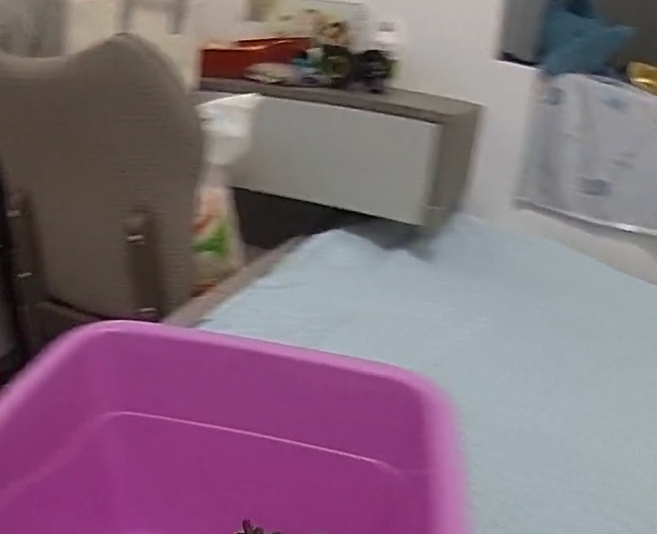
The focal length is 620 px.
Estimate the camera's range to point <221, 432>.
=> about 40.3 centimetres
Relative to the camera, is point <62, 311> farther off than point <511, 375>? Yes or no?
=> yes
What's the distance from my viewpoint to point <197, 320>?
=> about 80.9 centimetres
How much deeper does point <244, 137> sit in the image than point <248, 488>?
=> about 53.0 centimetres
